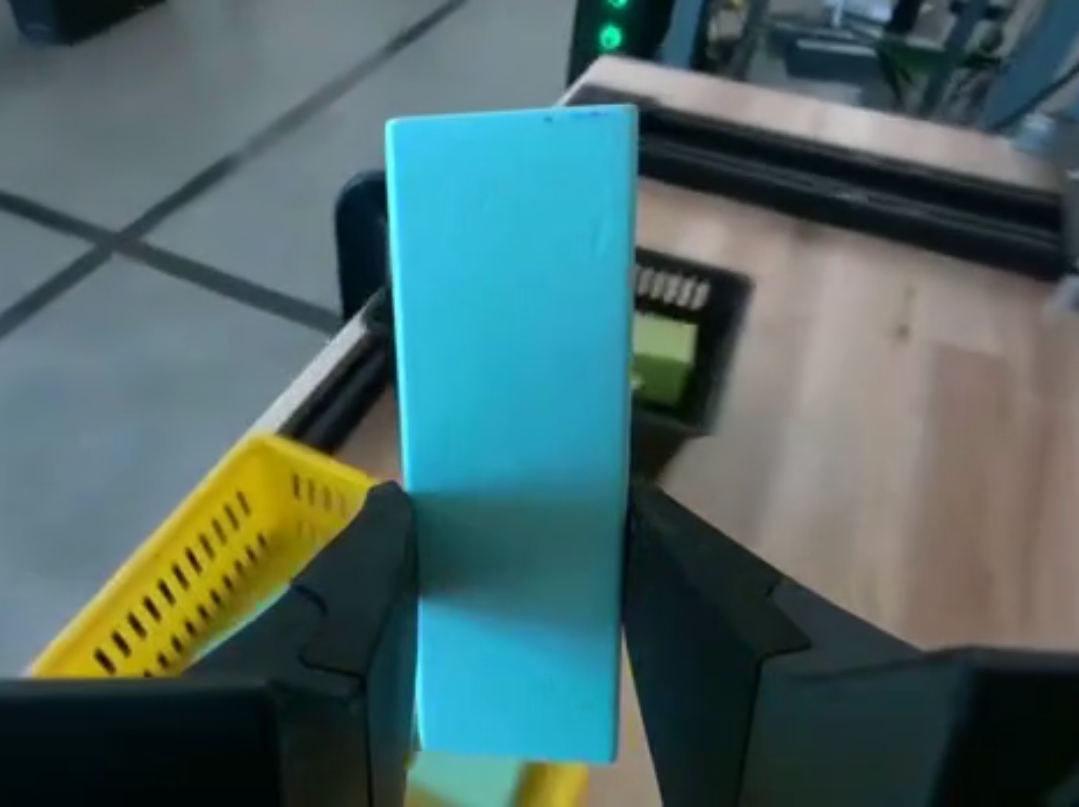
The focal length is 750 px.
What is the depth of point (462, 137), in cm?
8.9
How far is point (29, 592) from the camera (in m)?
1.22
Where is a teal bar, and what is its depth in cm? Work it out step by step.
Location: (511, 367)
Endpoints: (509, 112), (526, 759)
Size in pixels = √((526 − 509)² + (759 − 112)²) = 647 px
Real size ≈ 8.7 cm
Distance = focal length × real size ÷ size in pixels = 750 × 8.7 ÷ 647 = 10.1 cm
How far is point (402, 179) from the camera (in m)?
0.09
